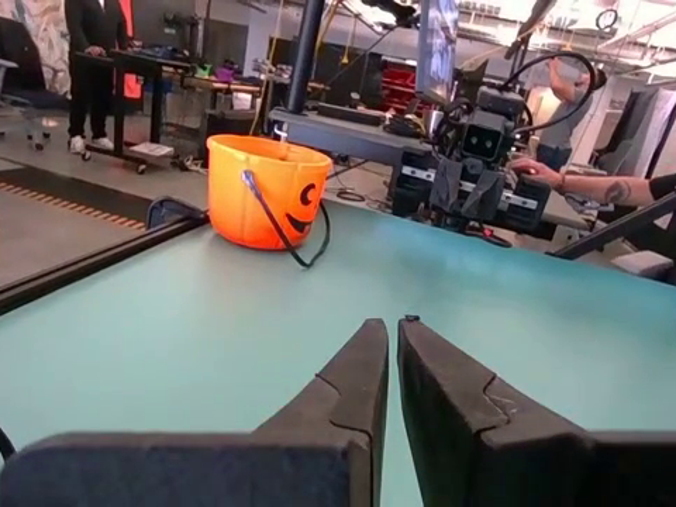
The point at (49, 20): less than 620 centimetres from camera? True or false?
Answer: true
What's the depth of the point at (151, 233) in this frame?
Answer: 62.1 centimetres
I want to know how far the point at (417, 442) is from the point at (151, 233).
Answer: 60.1 centimetres
